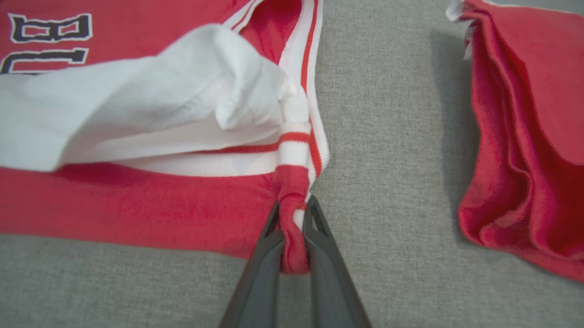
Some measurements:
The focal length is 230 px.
[request] Quick one: depth of the surface at column 86, row 301? [cm] Tell me briefly.
[reply] I'd estimate 8.7 centimetres.
[request] Let me know whether the surface at column 451, row 45 is farther from the camera than 8.1 centimetres. Reply YES or NO.
[reply] YES
[request] Please tell me whether the surface at column 195, row 267 or the surface at column 195, row 69 is farther from the camera. Tell me briefly.
[reply] Probably the surface at column 195, row 267.
[request] Need depth of the surface at column 148, row 228 from the camera. [cm] Tell me briefly.
[reply] The surface at column 148, row 228 sits about 9.7 centimetres away.
[request] Looking at this photo, what's the depth of the surface at column 155, row 233? [cm] Tell me briefly.
[reply] About 9.6 centimetres.
